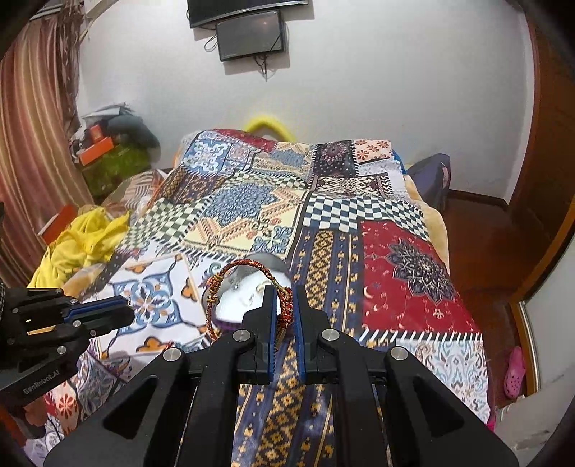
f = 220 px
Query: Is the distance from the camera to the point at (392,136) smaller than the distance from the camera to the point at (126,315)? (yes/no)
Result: no
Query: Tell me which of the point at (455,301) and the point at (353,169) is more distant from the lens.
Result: the point at (353,169)
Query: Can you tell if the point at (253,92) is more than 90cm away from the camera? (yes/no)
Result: yes
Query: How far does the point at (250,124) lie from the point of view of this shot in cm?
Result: approximately 131.8cm
